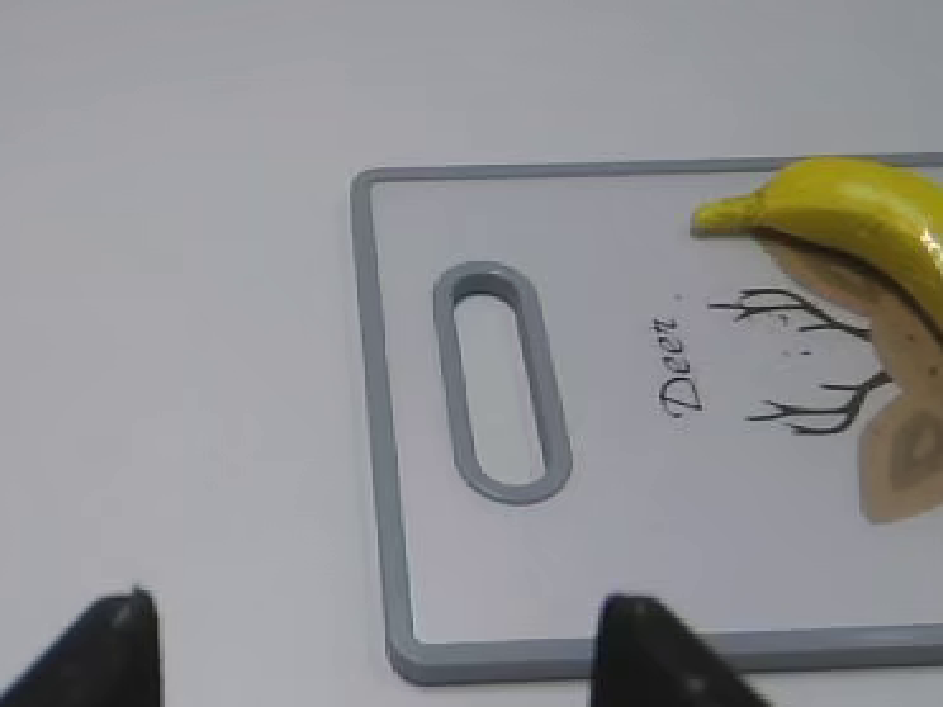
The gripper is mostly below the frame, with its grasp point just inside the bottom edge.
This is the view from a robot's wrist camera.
Operator: Compute the distance along the gripper's forward axis from the finger tips to the grey-rimmed board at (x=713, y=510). (Unit: inches)
Robot: 10.6 inches
Operator: I'm aiming for the grey-rimmed board: left or right from here?
Robot: Right
